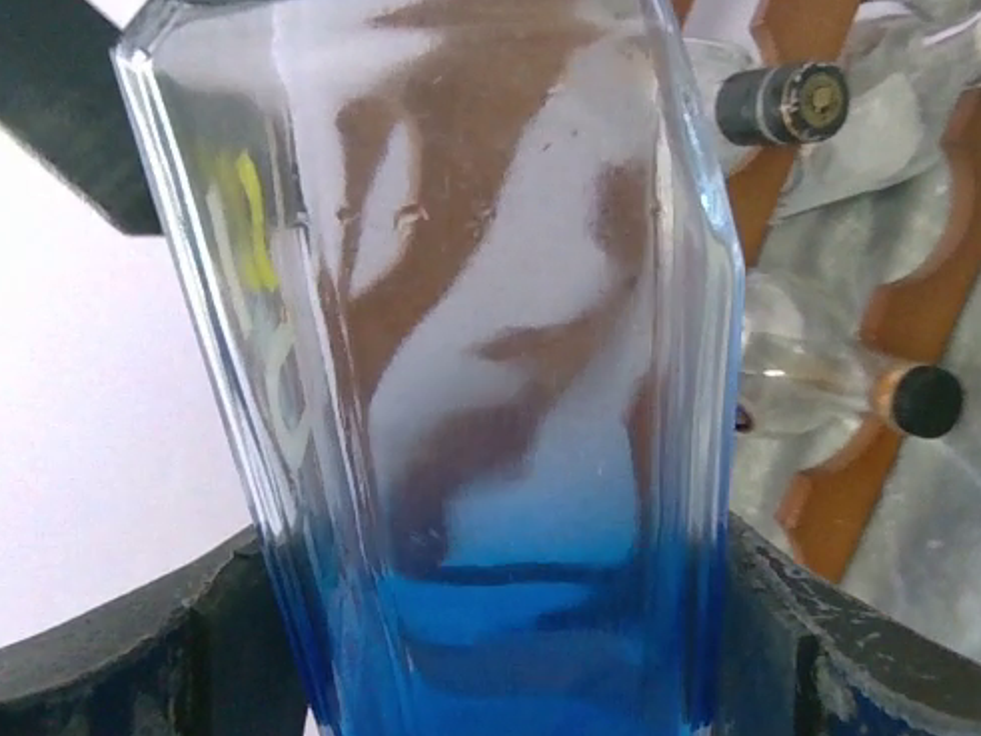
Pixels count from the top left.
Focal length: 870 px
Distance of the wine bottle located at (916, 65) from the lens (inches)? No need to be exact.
I'd estimate 16 in.
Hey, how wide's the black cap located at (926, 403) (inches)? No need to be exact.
Probably around 1 in.
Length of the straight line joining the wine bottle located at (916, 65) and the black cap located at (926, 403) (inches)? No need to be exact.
It comes to 7 in.
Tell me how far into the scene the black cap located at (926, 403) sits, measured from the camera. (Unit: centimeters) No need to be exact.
34 cm.
